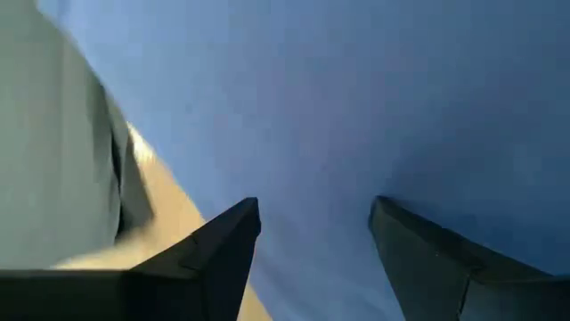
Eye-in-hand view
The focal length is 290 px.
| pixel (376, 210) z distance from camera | 101 millimetres |
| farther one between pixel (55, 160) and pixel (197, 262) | pixel (55, 160) |
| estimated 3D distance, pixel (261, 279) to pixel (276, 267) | 9 millimetres |
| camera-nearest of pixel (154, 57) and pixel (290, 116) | pixel (290, 116) |
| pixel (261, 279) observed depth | 124 millimetres |
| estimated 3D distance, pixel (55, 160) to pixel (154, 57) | 90 millimetres |
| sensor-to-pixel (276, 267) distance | 121 millimetres |
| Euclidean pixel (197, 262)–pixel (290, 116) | 68 millimetres |
